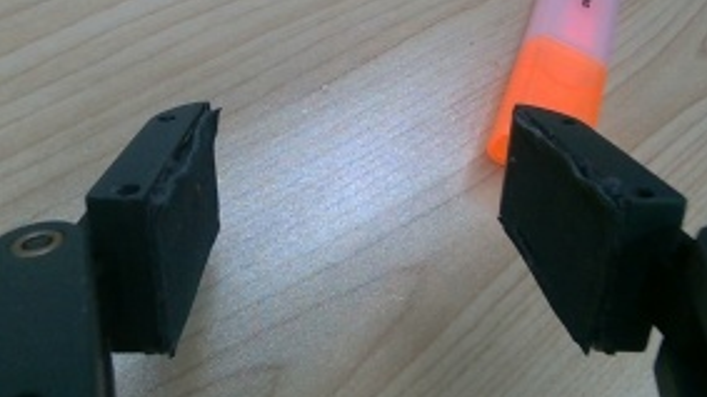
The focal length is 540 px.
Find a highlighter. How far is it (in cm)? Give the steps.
Pixel: (563, 28)
Edges: (525, 32), (605, 60)
Span in pixels = sqrt((605 - 525)^2 + (60 - 32)^2) = 85 px
Physical span: about 2.4 cm
Depth = focal length * physical span / span in pixels = 540 * 2.4 / 85 = 15.2 cm
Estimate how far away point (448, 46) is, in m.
0.168
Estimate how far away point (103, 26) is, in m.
0.147
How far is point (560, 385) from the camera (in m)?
0.118
